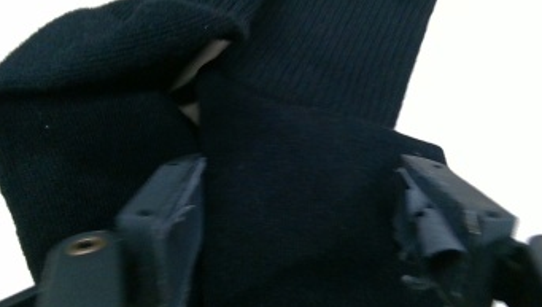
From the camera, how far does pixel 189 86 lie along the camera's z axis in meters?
0.131

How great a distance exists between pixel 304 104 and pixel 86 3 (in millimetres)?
118

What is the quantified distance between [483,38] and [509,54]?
14 mm

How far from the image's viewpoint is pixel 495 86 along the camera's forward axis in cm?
15.7

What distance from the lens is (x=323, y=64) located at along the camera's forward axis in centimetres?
14.5

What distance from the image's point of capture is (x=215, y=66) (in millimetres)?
136

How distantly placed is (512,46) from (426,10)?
0.148 ft

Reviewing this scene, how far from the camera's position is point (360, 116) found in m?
0.134

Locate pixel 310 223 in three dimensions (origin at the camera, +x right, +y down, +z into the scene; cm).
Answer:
(1.2, 2.1, 10.3)

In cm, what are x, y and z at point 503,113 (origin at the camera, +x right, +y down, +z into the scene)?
(10.2, -1.7, 15.1)

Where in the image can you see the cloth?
[92, 131]

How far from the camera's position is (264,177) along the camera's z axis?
11.3cm

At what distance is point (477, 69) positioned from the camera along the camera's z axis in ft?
0.525

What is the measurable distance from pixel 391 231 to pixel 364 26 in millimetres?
99

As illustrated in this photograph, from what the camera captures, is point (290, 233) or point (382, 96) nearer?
point (290, 233)

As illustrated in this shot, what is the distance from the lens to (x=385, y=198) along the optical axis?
11.2cm

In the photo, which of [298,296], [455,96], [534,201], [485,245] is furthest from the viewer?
[455,96]

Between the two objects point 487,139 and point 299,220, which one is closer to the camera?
point 299,220
